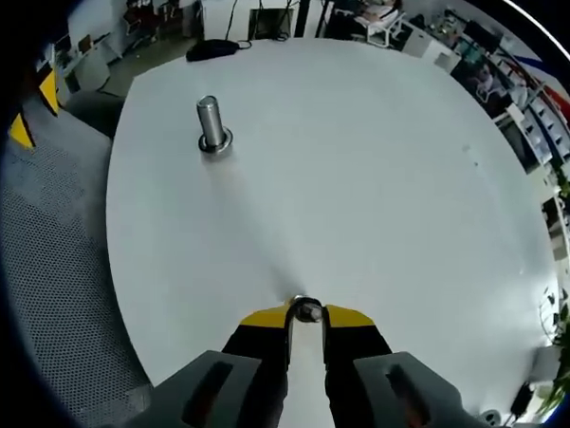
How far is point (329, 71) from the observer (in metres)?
0.290

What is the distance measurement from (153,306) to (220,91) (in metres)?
0.276

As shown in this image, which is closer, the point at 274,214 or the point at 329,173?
the point at 274,214

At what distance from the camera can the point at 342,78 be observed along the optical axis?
285 millimetres

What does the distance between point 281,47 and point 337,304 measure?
46.8 cm

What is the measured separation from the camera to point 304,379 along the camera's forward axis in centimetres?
12.1

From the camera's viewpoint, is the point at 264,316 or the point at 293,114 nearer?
the point at 264,316

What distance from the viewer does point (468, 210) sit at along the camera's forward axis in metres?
0.203

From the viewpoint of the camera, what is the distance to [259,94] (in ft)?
0.789

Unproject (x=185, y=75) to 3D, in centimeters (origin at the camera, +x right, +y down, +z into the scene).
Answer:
(-18.2, -24.6, 26.2)

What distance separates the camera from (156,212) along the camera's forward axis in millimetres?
165

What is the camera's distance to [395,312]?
0.482ft

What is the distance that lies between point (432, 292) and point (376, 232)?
93mm

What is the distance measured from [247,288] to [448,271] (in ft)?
0.703

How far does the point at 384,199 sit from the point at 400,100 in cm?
24.5

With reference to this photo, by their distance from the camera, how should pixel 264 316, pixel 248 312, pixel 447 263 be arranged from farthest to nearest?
pixel 447 263
pixel 248 312
pixel 264 316

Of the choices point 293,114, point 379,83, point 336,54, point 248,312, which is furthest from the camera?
point 336,54

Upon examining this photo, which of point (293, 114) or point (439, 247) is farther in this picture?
point (293, 114)

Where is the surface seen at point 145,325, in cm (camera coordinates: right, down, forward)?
(-12.6, 9.6, 12.4)

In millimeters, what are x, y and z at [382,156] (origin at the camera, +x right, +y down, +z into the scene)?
(117, -71, 215)

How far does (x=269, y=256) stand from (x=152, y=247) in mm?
110

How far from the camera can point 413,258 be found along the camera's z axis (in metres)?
0.168

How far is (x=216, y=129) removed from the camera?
16.4 centimetres
